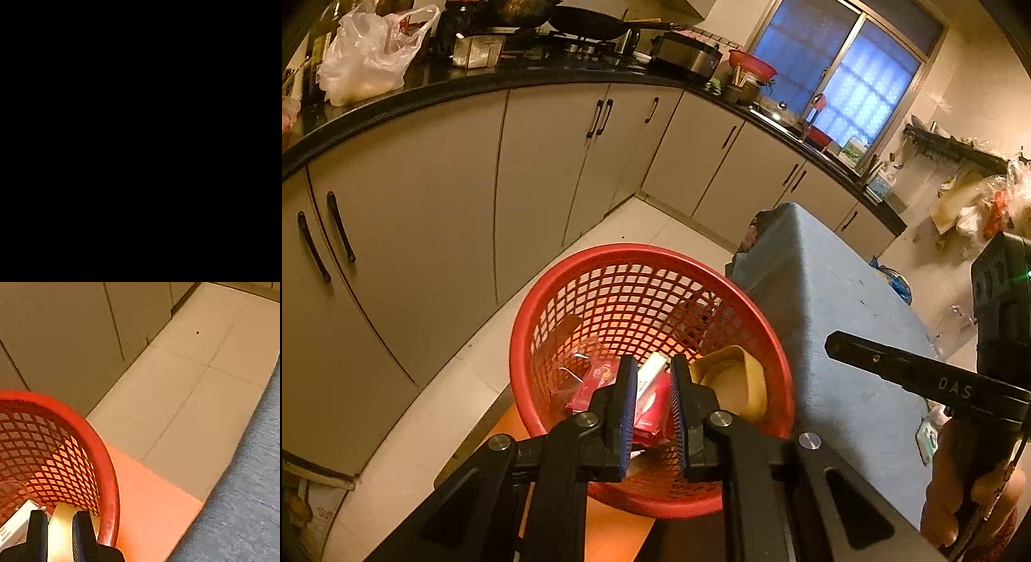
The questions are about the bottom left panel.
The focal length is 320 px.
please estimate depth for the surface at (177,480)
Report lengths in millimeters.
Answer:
I'd estimate 999 millimeters.
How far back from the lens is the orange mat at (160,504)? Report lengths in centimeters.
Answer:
Roughly 36.3 centimeters.
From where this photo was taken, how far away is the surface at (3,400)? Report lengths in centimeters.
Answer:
Somewhere near 23.7 centimeters.
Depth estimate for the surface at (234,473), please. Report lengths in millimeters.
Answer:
Roughly 187 millimeters.
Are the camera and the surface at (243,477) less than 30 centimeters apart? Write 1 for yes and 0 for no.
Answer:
1
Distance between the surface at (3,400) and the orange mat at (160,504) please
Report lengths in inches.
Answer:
Around 8.4 inches.
